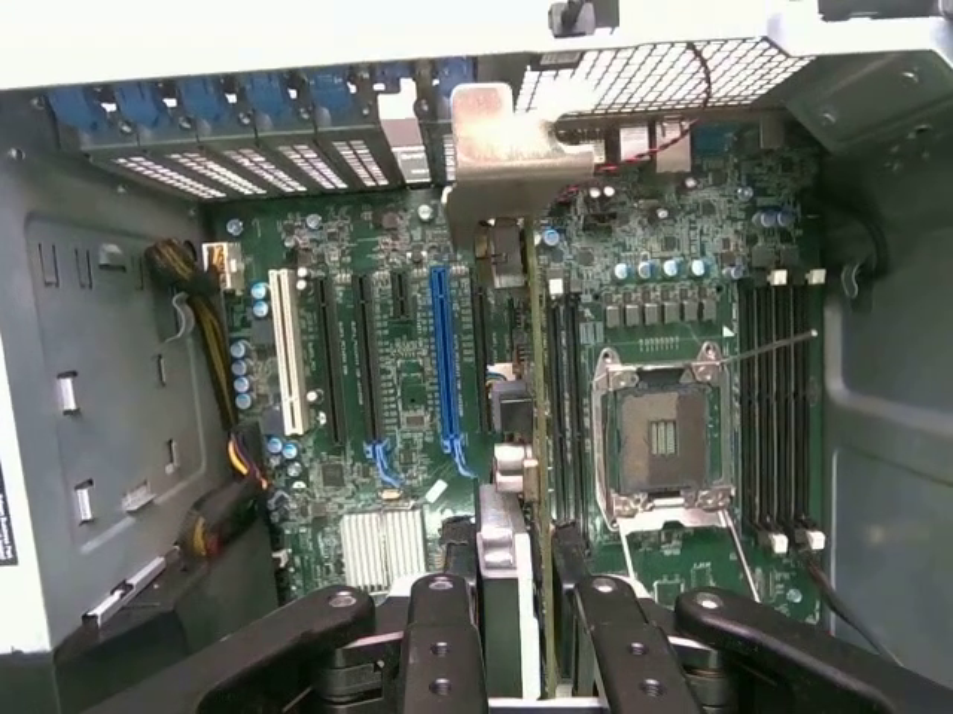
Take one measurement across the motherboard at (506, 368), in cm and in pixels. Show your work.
True span ≈ 31.5 cm
Endpoints: (232, 365), (819, 373)
Apparent span = √((819 - 232)² + (373 - 365)²) = 587 px
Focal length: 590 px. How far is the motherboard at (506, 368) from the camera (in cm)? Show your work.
Depth = focal length × true span / apparent span = 590 × 31.5 / 587 = 31.7 cm
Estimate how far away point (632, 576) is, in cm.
31.3
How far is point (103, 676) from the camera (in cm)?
18.9
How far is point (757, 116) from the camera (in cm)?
28.0
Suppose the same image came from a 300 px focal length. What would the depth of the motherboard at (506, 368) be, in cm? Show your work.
Depth = focal length × true span / apparent span = 300 × 31.5 / 587 = 16.1 cm
